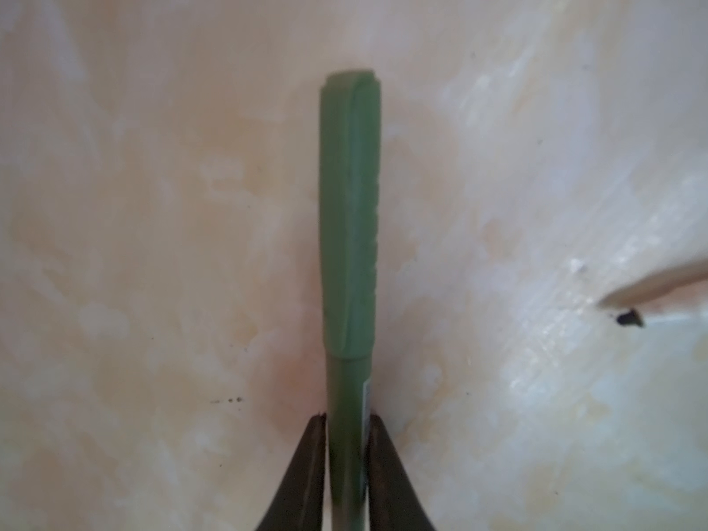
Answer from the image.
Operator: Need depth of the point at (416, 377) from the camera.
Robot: 9.0 centimetres
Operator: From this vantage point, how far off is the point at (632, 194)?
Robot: 6.6 centimetres
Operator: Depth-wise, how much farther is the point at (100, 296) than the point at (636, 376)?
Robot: 3.4 centimetres
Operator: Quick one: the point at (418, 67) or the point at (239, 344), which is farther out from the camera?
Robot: the point at (239, 344)
